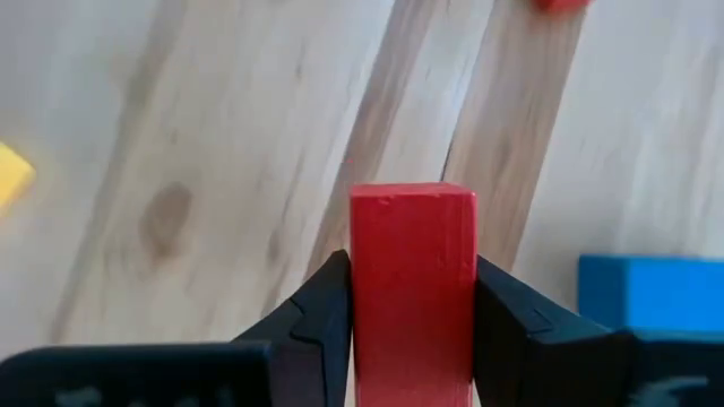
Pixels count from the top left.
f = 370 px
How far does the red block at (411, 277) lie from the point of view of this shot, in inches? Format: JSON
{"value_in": 3.2}

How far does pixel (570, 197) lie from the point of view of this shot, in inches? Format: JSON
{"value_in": 6.6}

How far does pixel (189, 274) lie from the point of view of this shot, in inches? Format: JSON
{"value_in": 6.1}

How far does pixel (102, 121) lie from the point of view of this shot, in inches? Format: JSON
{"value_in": 6.2}

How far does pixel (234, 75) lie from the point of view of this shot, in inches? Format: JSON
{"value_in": 6.4}

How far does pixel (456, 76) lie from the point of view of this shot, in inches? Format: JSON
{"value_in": 6.6}

